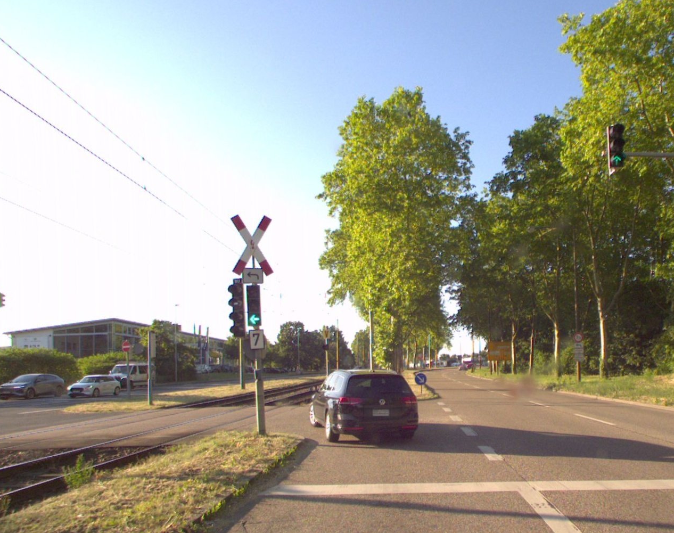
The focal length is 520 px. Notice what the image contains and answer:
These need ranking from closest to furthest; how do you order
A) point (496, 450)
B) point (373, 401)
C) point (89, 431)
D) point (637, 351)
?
point (496, 450)
point (373, 401)
point (89, 431)
point (637, 351)

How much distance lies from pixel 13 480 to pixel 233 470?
13.0 feet

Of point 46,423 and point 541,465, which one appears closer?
point 541,465

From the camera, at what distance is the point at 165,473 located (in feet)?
22.7

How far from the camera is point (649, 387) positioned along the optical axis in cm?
1966

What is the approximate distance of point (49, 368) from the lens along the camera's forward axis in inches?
1870

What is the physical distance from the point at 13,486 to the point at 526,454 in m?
7.88

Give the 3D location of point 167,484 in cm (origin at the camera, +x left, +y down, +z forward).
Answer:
(201, 259, 613)

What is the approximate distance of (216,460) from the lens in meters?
7.62

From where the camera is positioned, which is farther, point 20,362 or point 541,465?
point 20,362

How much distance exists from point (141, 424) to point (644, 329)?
41.1 m

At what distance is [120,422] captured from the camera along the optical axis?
16267mm

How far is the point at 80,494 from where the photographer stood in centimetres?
589

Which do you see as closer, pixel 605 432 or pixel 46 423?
pixel 605 432

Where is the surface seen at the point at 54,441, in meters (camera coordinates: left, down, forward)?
(6.27, 3.92, 11.93)

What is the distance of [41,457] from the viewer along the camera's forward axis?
33.2ft

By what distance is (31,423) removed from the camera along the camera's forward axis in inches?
684

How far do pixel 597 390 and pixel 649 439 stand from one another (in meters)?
15.6

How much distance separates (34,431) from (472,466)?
13.0m

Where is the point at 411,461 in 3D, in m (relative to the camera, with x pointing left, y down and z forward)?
(-1.19, 3.04, 7.71)

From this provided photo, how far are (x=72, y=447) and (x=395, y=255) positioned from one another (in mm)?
21801

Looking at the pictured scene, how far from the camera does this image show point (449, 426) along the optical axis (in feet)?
39.6

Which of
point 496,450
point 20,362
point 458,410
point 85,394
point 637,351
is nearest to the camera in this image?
point 496,450
